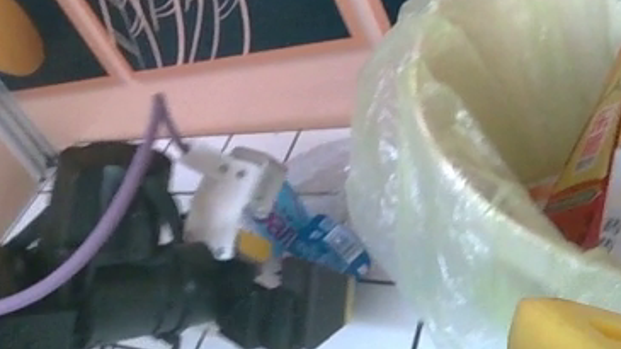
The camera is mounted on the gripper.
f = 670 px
Query: Which edge of the photo, right or left, is the big round cream plastic bin at (426, 135) nearer to?
Result: Right.
Query: If a crop mistakenly cut the part of the big round cream plastic bin at (426, 135) out of the photo, which half was kept, left or right?
Result: Left.
